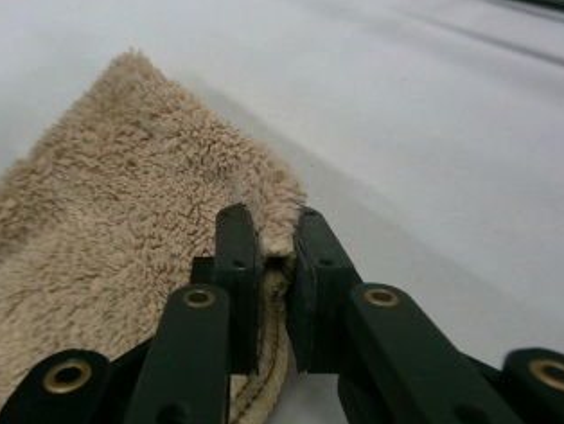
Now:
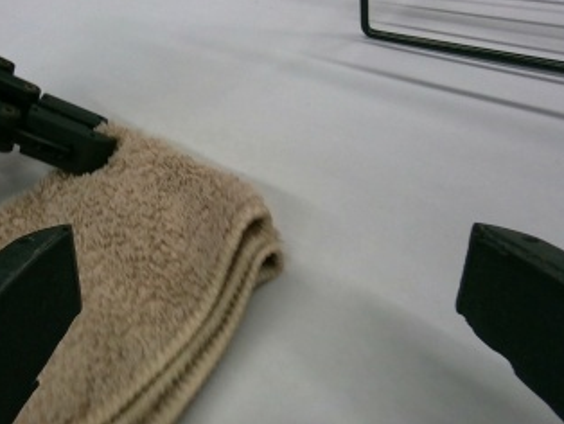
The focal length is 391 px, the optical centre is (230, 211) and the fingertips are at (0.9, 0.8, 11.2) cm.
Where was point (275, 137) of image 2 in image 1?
[358, 120]
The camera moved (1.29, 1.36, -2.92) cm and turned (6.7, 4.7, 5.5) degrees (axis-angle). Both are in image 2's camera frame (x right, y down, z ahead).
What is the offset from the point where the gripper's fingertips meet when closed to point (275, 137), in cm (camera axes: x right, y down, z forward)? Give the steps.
Same point in image 1: (358, 120)
Lens distortion: small
With the camera's turn undone = (358, 120) rotated by (-6.7, -4.7, -5.5) degrees = (314, 159)
Disparity in x = 314 − 275 = 39 px
Pixels from centre = 314 − 230 = 84 px
Depth = (focal length × move right − pixels from centre × move ahead) ÷ disparity = (391 × 1.29 − 84 × (-2.92)) ÷ 39 = (504.39 − (-245.28)) ÷ 39 = 749.67 ÷ 39 = 19.2 cm
Right of the camera = (x − centre x) × depth ÷ focal length = (275 − 230) × 19.2 ÷ 391 = 2.2 cm
Down from the camera = (y − centre y) × depth ÷ focal length = (137 − 211) × 19.2 ÷ 391 = -3.6 cm
Offset = (right, down, depth) − fingertips = (2.2, -3.6, 19.2) − (0.9, 0.8, 11.2) = (1.3, -4.4, 8.0) cm
Between the fingers? no
